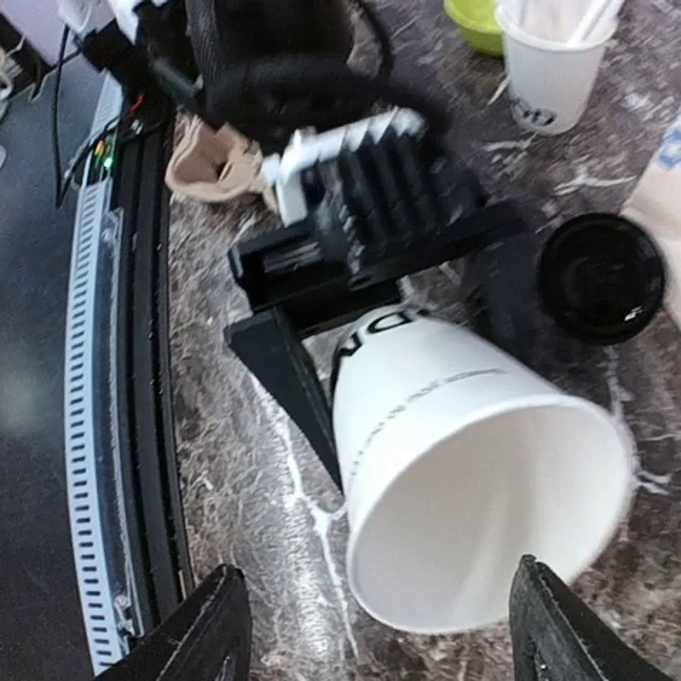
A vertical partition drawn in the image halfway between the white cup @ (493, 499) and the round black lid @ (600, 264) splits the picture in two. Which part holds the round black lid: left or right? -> Right.
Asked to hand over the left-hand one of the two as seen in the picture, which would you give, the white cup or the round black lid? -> The white cup.
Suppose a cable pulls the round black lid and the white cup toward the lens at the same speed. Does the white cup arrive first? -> Yes.
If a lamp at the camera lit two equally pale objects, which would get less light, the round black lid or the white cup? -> The round black lid.
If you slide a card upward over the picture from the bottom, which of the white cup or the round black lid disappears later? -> The round black lid.
